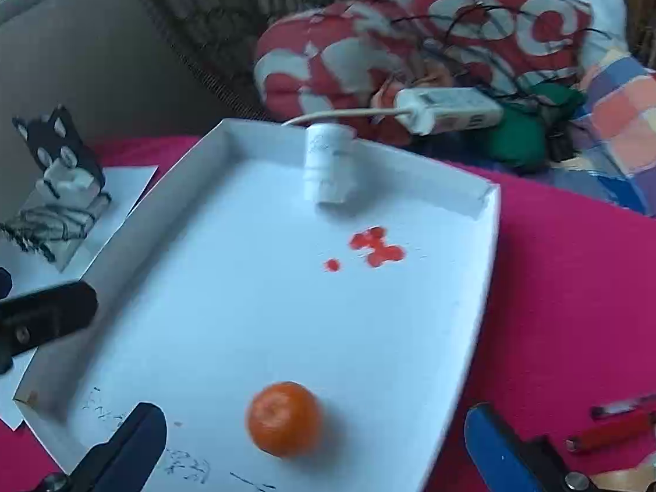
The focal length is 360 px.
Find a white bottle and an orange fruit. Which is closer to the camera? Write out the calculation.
White bottle: at (328, 172), depth ~ 25.6 cm
Orange fruit: at (284, 426), depth ~ 17.7 cm
Compare the depths: 17.7 < 25.6
Closer to the camera: orange fruit
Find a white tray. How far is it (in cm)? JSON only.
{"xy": [485, 279], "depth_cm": 19.5}
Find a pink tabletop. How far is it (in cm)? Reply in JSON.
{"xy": [610, 314], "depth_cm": 21.3}
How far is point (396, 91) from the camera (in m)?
0.33
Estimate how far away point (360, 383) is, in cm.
21.3
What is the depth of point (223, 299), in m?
0.25
